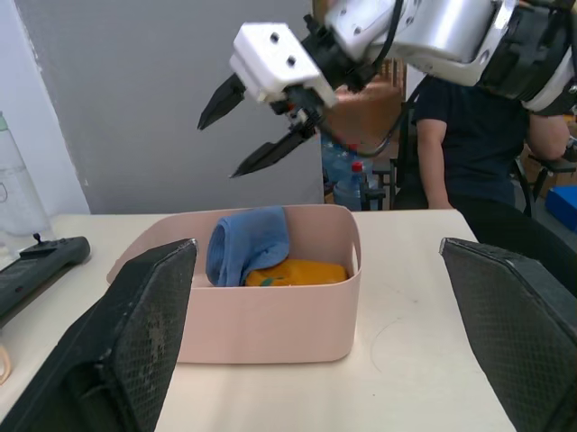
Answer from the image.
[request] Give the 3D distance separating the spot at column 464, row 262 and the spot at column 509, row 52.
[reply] Going straight from the spot at column 464, row 262 to the spot at column 509, row 52 covers 9.1 inches.
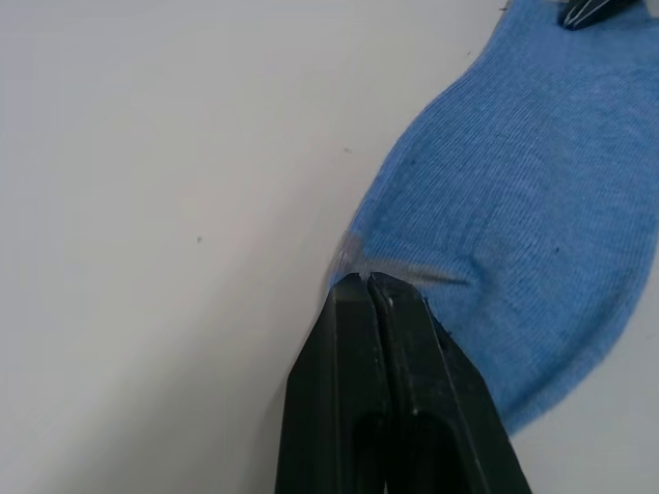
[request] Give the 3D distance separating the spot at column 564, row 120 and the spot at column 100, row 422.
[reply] Going straight from the spot at column 564, row 120 to the spot at column 100, row 422 covers 6.0 inches.
